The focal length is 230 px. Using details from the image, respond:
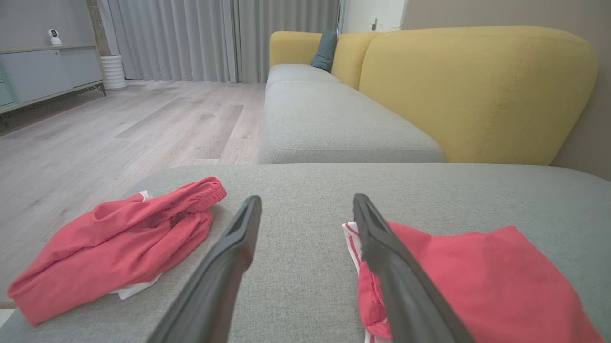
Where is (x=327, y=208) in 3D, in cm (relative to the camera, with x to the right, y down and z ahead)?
(3.1, 3.9, 33.6)

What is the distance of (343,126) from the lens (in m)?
0.730

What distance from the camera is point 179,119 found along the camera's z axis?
72.68 inches

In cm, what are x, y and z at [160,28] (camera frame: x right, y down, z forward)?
(-197.1, -208.4, 306.3)

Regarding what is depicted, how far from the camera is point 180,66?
332.1 cm

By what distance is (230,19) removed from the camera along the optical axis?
3092 millimetres

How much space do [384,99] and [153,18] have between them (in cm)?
349.1

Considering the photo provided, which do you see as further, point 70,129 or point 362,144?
point 70,129

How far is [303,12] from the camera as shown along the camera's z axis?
3.189 meters

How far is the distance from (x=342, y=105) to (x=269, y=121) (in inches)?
12.11

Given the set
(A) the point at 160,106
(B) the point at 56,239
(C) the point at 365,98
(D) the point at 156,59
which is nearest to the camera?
(B) the point at 56,239

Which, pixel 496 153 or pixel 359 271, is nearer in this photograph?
pixel 359 271

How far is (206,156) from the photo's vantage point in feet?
4.293

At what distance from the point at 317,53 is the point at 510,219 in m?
2.648

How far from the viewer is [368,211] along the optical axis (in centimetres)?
9.3

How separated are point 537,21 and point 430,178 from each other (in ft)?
2.825

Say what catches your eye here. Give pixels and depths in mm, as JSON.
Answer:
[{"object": "folded garment", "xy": [477, 276], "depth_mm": 205}, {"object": "crumpled garment", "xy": [119, 243], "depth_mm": 210}]

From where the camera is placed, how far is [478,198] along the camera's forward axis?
373 millimetres
